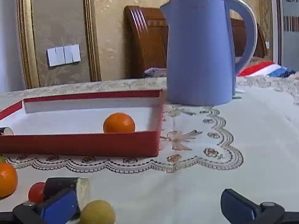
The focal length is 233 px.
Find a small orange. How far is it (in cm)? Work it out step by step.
Pixel: (119, 123)
Opposite edges: (103, 123), (134, 123)
Size in the image = 134 - 103 = 31 px
Physical size ≈ 4.3 cm
Depth = focal length · physical size / size in the image = 233 · 4.3 / 31 = 32.3 cm
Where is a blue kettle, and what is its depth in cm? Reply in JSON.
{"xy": [200, 52], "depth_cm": 42.8}
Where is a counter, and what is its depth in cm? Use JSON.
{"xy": [264, 161], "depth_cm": 25.0}
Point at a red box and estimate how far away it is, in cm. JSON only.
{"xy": [68, 144], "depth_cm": 28.4}
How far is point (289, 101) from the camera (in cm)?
46.0
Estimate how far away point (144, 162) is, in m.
0.272
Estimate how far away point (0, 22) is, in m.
0.885
